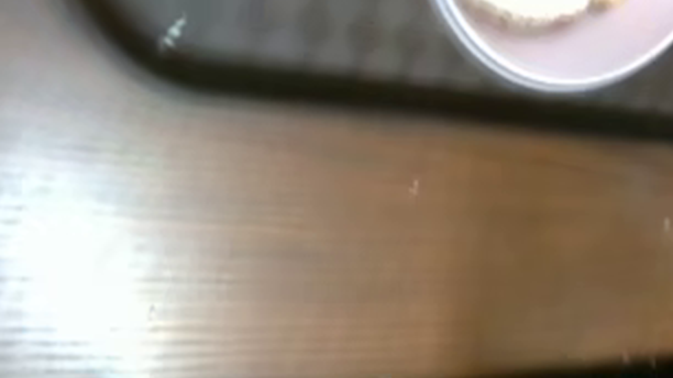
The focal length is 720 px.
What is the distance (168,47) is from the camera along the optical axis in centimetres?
21.8

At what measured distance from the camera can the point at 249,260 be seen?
257 mm

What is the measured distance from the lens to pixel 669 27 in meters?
0.22

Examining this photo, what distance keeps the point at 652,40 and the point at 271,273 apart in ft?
0.51

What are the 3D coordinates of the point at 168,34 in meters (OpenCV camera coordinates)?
(-0.047, -0.044, 0.216)

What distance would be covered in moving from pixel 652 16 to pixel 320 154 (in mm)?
122

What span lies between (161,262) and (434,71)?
0.368 ft

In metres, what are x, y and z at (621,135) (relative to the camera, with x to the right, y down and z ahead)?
(0.120, -0.023, 0.288)

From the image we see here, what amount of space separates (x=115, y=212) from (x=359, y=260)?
88mm

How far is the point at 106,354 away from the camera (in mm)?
252

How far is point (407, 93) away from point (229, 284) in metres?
0.09

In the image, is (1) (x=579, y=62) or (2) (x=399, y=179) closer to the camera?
(1) (x=579, y=62)

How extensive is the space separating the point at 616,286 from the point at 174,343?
0.676 ft

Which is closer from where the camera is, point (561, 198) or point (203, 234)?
point (203, 234)

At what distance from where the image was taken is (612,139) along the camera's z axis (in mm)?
290

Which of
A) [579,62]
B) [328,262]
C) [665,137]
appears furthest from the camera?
[665,137]

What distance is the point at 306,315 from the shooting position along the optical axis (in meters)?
0.28

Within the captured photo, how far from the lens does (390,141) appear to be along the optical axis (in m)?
0.26

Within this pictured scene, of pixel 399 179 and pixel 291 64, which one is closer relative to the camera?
pixel 291 64

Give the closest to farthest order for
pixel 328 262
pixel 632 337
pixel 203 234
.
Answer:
1. pixel 203 234
2. pixel 328 262
3. pixel 632 337

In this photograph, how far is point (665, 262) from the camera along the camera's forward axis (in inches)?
13.38

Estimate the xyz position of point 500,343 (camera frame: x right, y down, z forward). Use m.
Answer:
(0.075, 0.071, 0.318)

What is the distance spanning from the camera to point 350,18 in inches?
9.15
